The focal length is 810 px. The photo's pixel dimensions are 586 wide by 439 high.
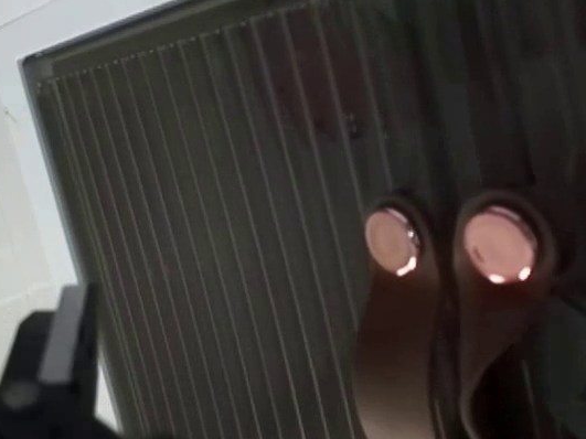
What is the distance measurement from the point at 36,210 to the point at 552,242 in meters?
0.23

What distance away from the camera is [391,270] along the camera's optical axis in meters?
0.20

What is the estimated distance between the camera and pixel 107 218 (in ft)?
0.99

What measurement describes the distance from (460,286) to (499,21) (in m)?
0.06

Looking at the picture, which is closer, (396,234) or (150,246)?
(396,234)

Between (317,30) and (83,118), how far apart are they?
128mm

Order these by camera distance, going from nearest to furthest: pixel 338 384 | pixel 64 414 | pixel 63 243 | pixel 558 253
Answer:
pixel 64 414 < pixel 558 253 < pixel 338 384 < pixel 63 243

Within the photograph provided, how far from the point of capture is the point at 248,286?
0.25m

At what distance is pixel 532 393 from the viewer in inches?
7.28

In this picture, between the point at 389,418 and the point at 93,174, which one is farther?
the point at 93,174

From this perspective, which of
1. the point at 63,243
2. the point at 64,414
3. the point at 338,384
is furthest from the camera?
the point at 63,243

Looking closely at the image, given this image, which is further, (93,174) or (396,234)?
(93,174)

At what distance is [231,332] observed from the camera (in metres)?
0.26

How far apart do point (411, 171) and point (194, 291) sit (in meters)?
0.11

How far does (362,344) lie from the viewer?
201mm

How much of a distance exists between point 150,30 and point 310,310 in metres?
0.10

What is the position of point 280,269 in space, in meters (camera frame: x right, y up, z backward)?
(-0.004, -0.014, -0.235)

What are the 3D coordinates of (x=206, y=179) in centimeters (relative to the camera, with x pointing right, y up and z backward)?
(-2.6, 1.2, -24.5)

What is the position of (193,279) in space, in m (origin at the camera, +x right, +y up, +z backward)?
(-0.033, -0.020, -0.270)

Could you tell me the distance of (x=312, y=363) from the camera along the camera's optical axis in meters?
0.24

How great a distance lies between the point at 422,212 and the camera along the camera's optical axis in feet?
0.61

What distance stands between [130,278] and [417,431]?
0.475ft

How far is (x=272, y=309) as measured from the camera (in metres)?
0.24
